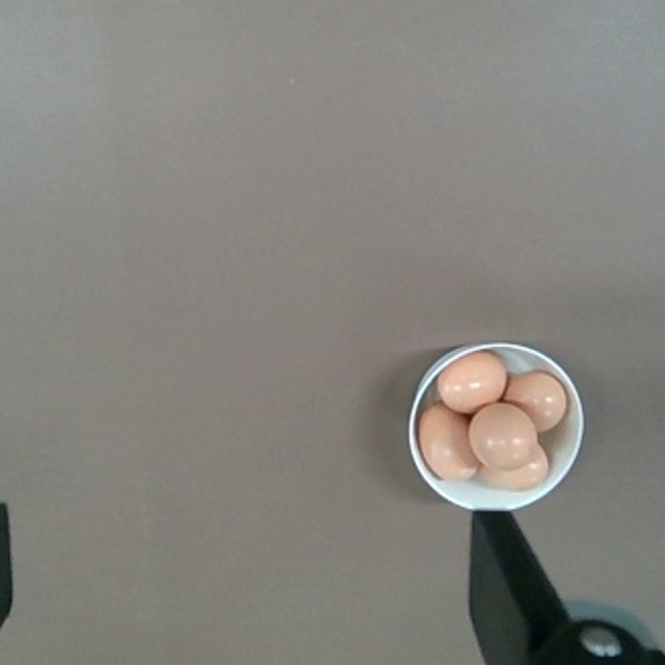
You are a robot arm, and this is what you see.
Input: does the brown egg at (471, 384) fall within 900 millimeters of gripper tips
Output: Yes
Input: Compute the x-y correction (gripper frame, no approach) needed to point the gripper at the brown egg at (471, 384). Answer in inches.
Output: Right: 5.1 inches, down: 3.1 inches
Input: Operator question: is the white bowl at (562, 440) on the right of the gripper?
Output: Yes
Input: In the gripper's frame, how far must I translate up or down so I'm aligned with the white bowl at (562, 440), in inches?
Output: Down: 4.9 inches
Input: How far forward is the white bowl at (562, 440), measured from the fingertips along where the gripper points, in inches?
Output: 14.5 inches
